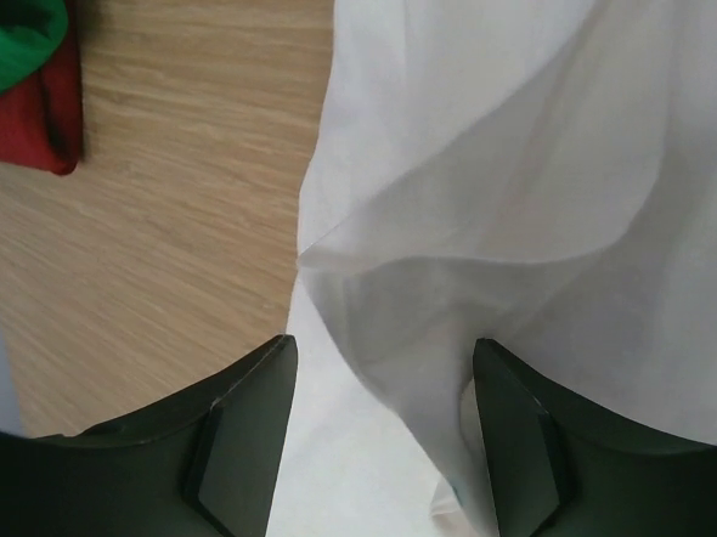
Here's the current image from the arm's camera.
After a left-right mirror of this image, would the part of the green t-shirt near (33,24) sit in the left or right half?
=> right
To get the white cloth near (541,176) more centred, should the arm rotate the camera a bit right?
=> yes
